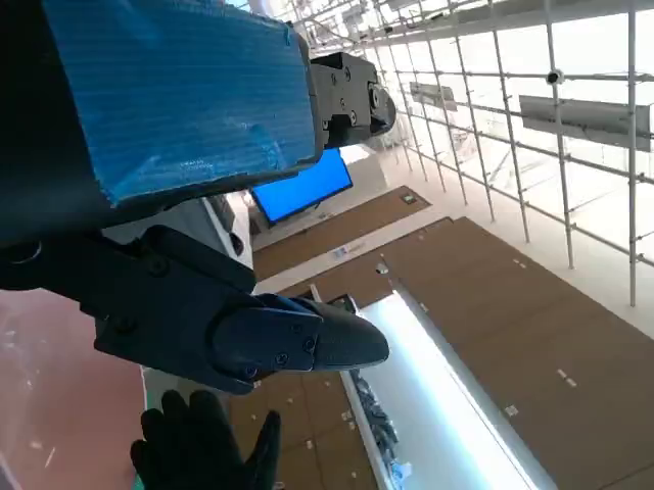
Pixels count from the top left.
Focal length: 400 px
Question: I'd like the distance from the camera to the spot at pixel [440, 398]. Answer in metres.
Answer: 2.577 metres

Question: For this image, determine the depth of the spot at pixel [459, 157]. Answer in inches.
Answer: 190.2 inches

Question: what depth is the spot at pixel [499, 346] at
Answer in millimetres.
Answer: 2661 millimetres

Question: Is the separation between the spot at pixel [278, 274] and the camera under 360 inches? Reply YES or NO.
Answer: YES

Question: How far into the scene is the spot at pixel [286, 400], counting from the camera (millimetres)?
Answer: 2763 millimetres

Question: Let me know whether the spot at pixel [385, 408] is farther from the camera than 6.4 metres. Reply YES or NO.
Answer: NO

